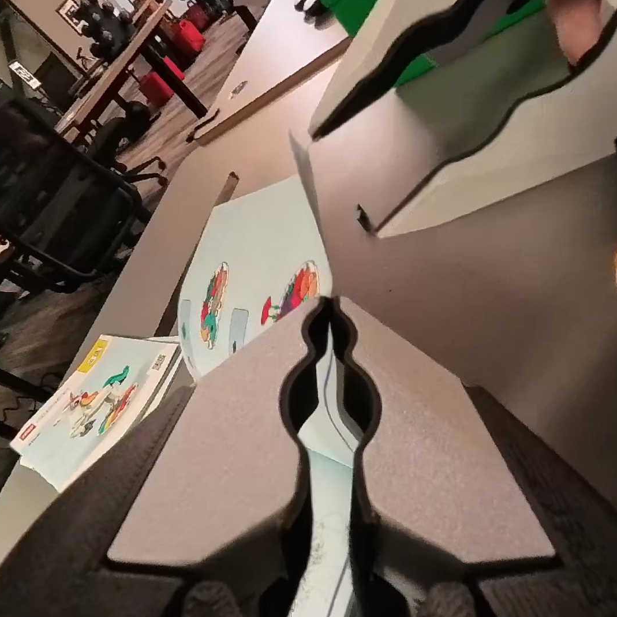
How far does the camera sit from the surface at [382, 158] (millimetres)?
Roughly 332 mm
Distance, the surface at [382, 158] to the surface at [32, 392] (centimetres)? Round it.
Roughly 221 cm
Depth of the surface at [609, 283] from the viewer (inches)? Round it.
Roughly 7 in
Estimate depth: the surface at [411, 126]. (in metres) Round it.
Roughly 0.33 m
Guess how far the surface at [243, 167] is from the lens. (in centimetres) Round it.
Roughly 50 cm
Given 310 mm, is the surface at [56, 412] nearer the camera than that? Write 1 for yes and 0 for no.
0
